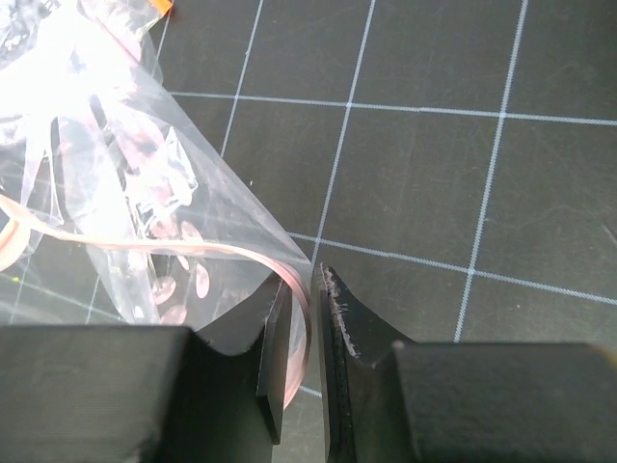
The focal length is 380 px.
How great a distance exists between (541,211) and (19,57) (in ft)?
1.726

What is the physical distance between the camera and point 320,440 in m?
0.265

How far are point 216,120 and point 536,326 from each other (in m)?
0.290

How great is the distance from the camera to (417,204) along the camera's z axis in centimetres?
26.4

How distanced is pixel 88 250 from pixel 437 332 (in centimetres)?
32.5

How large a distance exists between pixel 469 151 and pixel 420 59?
0.080 meters

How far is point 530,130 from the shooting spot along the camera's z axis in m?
0.245

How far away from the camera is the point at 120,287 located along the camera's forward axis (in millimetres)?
342

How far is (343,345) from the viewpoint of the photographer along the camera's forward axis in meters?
0.072

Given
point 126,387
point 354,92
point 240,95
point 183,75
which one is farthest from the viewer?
point 183,75

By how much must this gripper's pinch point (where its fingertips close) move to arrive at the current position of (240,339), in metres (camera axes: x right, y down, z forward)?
(-0.011, 0.004, -0.072)

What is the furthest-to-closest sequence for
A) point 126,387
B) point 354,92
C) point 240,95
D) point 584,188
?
point 240,95 → point 354,92 → point 584,188 → point 126,387

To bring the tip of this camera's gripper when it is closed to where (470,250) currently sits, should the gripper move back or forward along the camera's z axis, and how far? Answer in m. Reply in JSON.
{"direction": "forward", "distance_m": 0.098}

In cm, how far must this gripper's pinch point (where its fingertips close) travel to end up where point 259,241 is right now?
15.2

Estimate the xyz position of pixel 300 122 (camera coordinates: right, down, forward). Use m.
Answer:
(-0.008, -0.088, 0.304)

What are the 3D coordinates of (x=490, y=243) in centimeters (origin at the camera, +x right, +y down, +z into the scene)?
(11.7, 0.8, 24.4)

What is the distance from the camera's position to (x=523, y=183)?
24.2 cm

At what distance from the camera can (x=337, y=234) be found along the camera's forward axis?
281 mm

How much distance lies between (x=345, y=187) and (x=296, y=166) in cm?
4.5

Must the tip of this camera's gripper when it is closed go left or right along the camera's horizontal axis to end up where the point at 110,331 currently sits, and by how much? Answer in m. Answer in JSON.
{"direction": "left", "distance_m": 0.016}

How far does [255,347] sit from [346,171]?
0.227 metres

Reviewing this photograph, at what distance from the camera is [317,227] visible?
287 mm

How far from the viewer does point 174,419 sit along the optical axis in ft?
0.114

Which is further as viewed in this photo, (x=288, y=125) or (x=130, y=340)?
(x=288, y=125)

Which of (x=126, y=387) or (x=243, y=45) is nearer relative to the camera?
(x=126, y=387)

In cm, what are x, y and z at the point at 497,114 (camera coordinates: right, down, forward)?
(12.7, -7.9, 25.3)

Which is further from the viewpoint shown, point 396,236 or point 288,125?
point 288,125
